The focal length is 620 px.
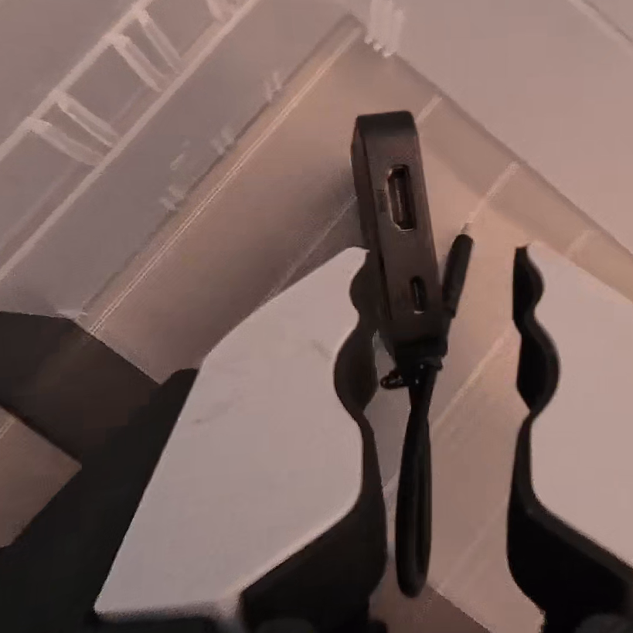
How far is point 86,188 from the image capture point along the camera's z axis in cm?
16.6

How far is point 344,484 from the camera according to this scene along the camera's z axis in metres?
0.08

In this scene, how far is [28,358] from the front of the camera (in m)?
0.16

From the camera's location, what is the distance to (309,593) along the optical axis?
7.2 cm

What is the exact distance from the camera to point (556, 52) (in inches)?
5.76

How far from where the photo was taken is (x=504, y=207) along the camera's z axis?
204 millimetres

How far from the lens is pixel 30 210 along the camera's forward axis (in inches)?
6.13
